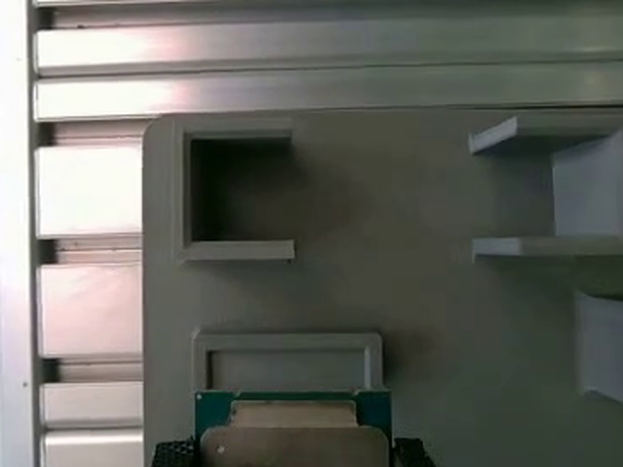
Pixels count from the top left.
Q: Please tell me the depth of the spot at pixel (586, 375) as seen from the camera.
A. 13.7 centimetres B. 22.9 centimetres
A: B
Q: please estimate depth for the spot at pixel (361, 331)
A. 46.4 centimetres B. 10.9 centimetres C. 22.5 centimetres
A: C
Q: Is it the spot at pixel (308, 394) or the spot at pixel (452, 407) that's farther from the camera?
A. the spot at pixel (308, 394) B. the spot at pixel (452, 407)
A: B
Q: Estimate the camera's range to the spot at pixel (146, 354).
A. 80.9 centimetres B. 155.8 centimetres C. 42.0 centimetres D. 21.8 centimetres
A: D
